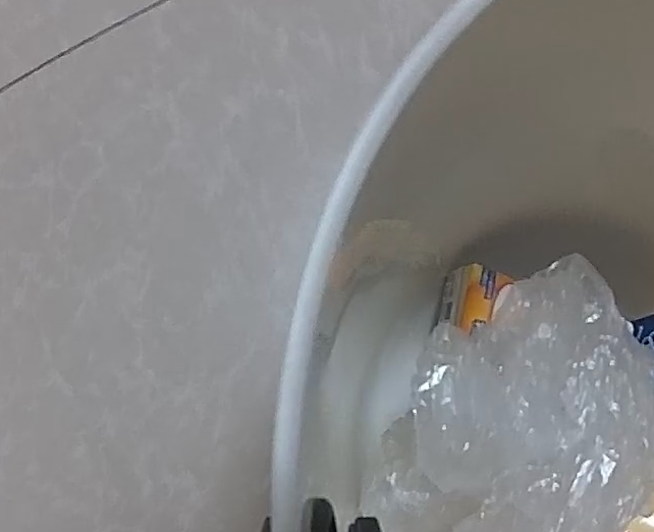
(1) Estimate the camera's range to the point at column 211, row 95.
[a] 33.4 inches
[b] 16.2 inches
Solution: b
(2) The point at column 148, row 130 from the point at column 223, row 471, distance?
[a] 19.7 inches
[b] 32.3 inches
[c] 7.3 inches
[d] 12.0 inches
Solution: c
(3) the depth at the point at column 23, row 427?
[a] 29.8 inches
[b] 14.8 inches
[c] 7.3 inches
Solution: b
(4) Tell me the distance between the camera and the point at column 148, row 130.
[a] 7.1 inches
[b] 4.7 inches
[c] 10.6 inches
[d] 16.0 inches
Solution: d
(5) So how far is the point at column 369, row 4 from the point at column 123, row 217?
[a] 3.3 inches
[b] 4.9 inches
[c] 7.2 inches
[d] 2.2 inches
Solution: c
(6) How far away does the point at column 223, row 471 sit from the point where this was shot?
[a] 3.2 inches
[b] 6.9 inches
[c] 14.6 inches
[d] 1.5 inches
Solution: c
